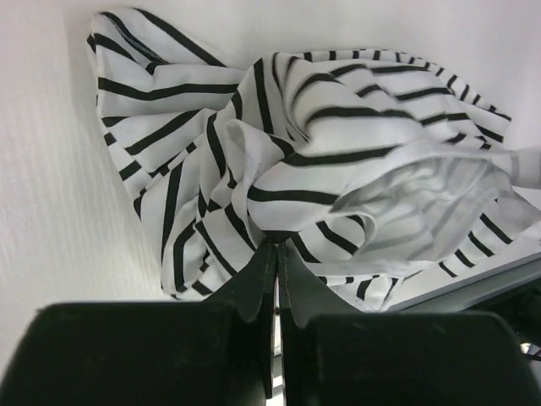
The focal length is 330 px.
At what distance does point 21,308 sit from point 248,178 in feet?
0.526

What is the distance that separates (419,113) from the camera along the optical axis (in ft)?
0.695

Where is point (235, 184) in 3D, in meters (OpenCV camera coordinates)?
(-0.019, -0.009, 0.158)

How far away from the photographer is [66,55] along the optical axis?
16.7 cm

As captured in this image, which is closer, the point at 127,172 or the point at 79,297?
the point at 127,172

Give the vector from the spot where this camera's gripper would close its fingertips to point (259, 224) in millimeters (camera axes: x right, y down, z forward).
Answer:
(-7, -10, -11)

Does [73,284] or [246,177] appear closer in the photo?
[246,177]

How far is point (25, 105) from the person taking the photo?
0.165 meters

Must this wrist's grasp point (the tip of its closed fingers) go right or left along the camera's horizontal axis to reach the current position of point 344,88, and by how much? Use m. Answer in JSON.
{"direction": "right", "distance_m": 0.030}

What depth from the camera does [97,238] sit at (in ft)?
0.641

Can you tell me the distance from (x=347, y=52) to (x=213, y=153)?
0.417ft

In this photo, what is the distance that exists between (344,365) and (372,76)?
186mm

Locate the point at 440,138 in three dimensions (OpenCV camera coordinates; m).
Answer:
(0.110, -0.043, 0.218)

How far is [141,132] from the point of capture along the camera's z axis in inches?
6.58

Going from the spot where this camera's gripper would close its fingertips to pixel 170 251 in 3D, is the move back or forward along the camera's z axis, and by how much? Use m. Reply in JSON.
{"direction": "forward", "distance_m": 0.029}

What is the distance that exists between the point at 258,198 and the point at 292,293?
0.190 feet

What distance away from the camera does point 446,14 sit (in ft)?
0.861

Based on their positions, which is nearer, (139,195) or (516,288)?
(139,195)

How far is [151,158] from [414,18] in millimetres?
222

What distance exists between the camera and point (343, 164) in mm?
138

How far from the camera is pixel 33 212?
17.8 centimetres

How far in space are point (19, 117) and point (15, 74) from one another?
0.021 meters

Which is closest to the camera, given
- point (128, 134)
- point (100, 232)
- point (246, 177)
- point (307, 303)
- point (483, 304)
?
point (307, 303)

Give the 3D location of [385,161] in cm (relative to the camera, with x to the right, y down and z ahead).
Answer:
(5.0, -1.9, 14.7)

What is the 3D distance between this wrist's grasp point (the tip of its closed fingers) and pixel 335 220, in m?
0.056

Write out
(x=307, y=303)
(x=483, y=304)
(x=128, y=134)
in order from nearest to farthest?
(x=307, y=303) < (x=128, y=134) < (x=483, y=304)

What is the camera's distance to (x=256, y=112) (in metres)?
0.165
